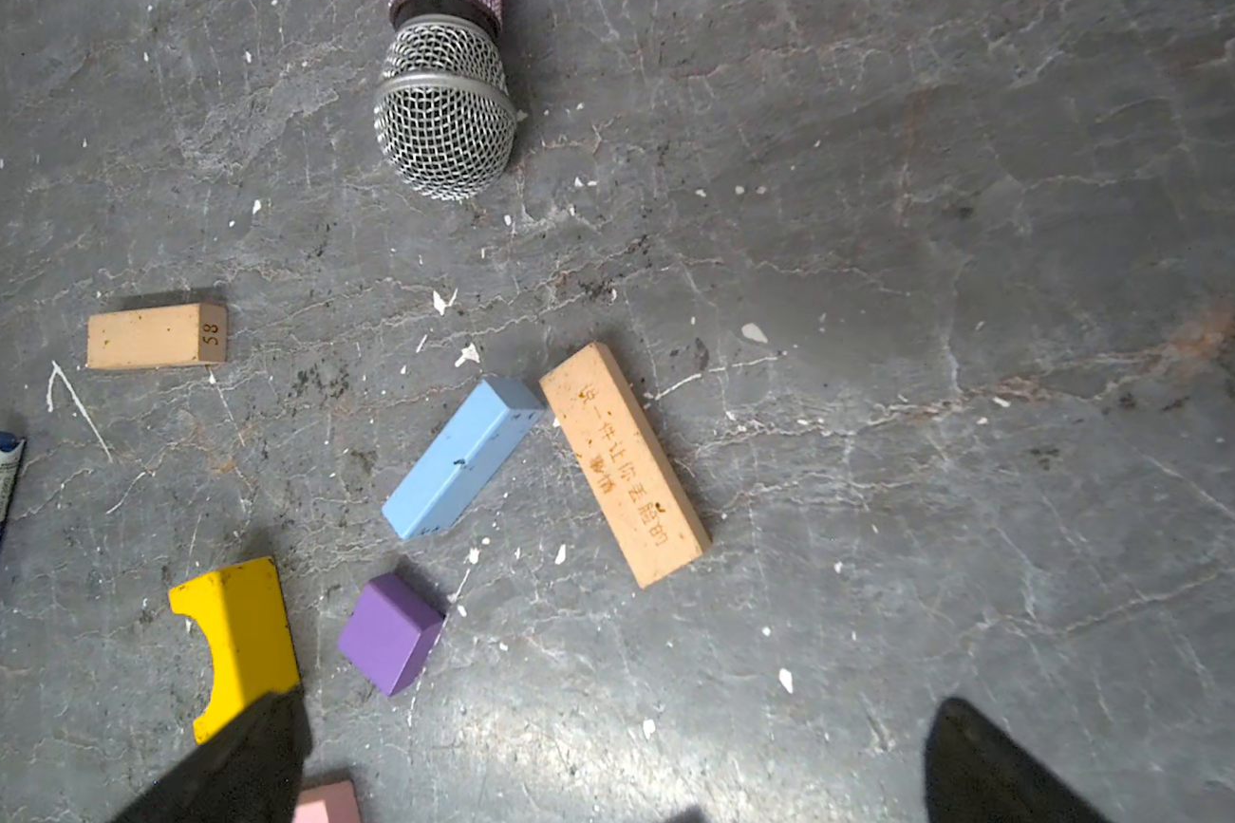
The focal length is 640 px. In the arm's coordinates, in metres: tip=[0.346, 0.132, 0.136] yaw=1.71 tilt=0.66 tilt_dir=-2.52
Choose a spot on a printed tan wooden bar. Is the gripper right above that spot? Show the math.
Printed tan wooden bar: pixel (626, 465)
Where the gripper would land: (739, 563)
Gap right in the image ~ -0.035 m
Gap up in the image ~ 0.030 m
Image right, in the arm's axes = (cos(yaw), sin(yaw)) = (cos(1.71), sin(1.71)) = (-0.139, 0.990)
Image up, in the arm's axes = (-sin(yaw), cos(yaw)) = (-0.990, -0.139)
Move = gap right * image right + gap up * image up = -0.035 * (-0.139, 0.990) + 0.030 * (-0.990, -0.139) = (-0.025, -0.039) m
Goal = tip + move = (0.346, 0.132) + (-0.025, -0.039) = (0.321, 0.093) m
Distance to move = sqrt((-0.025)**2 + (-0.039)**2) = 0.046 m
Lined up (within 0.02 m)? 0.046 >= 0.02, so no
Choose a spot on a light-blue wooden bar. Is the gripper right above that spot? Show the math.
Light-blue wooden bar: pixel (459, 458)
Where the gripper would land: (739, 563)
Gap right in the image ~ -0.089 m
Gap up in the image ~ 0.033 m
Image right, in the arm's axes = (cos(yaw), sin(yaw)) = (cos(1.71), sin(1.71)) = (-0.139, 0.990)
Image up, in the arm's axes = (-sin(yaw), cos(yaw)) = (-0.990, -0.139)
Move = gap right * image right + gap up * image up = -0.089 * (-0.139, 0.990) + 0.033 * (-0.990, -0.139) = (-0.020, -0.093) m
Goal = tip + move = (0.346, 0.132) + (-0.020, -0.093) = (0.326, 0.039) m
Distance to move = sqrt((-0.020)**2 + (-0.093)**2) = 0.095 m
Lined up (within 0.02 m)? 0.095 >= 0.02, so no
